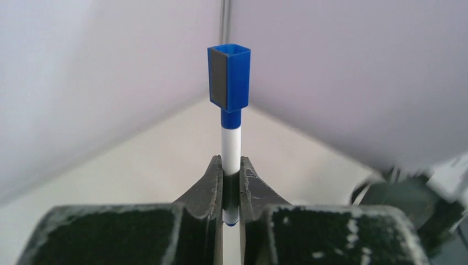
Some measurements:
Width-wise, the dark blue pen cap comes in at 1.5 cm.
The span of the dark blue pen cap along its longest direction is 2.6 cm.
